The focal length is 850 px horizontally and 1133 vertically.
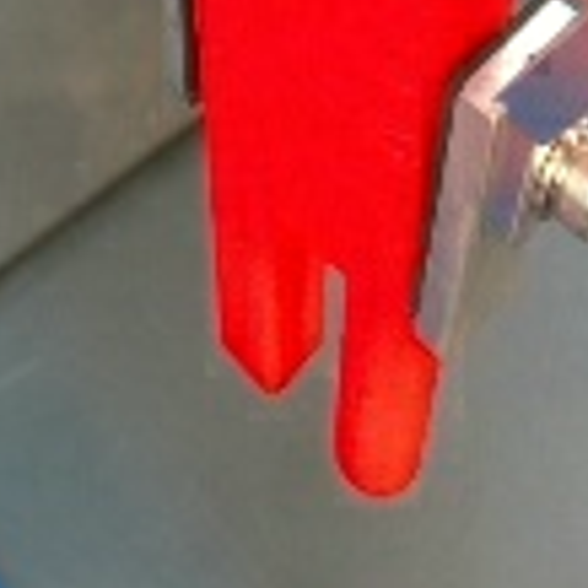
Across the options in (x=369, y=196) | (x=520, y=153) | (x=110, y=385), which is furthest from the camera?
(x=110, y=385)

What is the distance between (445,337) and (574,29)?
46mm

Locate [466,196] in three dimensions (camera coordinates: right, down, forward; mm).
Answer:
(23, -10, 115)

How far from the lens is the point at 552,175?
109 mm

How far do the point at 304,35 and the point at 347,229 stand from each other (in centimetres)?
2.6

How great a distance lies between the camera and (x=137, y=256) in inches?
11.88

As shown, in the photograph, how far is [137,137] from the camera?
31.1 centimetres

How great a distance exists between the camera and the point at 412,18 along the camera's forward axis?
0.112 metres

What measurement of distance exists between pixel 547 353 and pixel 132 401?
14.0 cm

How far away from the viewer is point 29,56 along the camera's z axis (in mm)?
290

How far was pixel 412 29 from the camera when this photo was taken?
113 millimetres

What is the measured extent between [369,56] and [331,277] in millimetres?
177

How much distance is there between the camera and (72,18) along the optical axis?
0.975 ft

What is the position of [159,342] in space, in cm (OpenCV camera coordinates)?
(-4.6, 1.2, 28.5)

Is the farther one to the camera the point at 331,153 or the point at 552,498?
the point at 552,498

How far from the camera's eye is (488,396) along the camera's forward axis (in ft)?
0.915

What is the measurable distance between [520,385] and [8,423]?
168 mm

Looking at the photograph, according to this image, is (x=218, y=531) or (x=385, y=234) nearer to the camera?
(x=385, y=234)

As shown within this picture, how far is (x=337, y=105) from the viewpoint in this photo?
5.15 inches

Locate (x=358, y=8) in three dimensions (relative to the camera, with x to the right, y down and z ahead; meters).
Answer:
(0.009, -0.030, 0.119)

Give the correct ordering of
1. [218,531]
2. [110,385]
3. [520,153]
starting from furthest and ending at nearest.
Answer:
[110,385]
[218,531]
[520,153]

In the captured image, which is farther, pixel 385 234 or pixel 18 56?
pixel 18 56

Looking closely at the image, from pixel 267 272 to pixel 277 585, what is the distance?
102 mm
